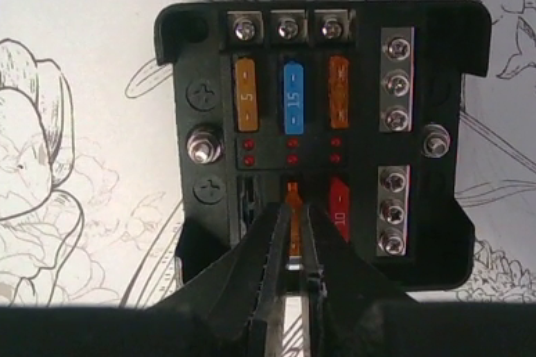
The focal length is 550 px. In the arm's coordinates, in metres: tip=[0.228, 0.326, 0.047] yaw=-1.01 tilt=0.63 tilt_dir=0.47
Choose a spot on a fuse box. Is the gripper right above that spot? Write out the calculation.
Fuse box: at (326, 145)
Spot straight below the gripper: (280, 208)
Error right in the picture: about 0.014 m
Error up in the picture: about 0.016 m
Picture right, in the arm's axes = (cos(yaw), sin(yaw)) = (cos(-1.01), sin(-1.01)) = (0.532, -0.847)
Picture up, in the arm's axes = (-sin(yaw), cos(yaw)) = (0.847, 0.532)
Move = error right * picture right + error up * picture up = 0.014 * (0.532, -0.847) + 0.016 * (0.847, 0.532) = (0.021, -0.003) m
Goal = tip + move = (0.228, 0.326) + (0.021, -0.003) = (0.249, 0.323) m
Distance to move = sqrt(0.021^2 + (-0.003)^2) = 0.021 m
Lined up (within 0.02 m)? 0.021 >= 0.02, so no
